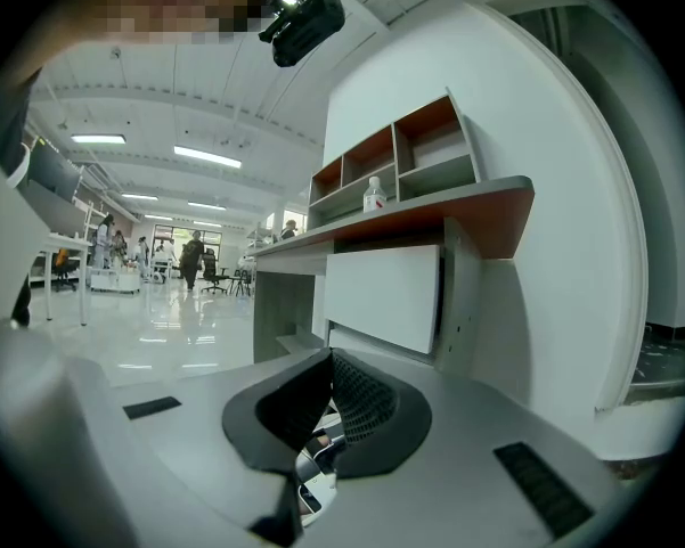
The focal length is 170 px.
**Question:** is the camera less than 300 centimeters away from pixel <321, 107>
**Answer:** yes

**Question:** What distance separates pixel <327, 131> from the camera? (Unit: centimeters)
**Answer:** about 113.3 centimeters

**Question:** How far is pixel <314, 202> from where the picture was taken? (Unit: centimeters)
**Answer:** about 99.8 centimeters

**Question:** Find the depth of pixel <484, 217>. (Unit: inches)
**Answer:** about 6.1 inches

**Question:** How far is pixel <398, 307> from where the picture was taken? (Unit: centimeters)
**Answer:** about 20.3 centimeters

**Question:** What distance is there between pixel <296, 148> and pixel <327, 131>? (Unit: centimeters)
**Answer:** about 171.5 centimeters

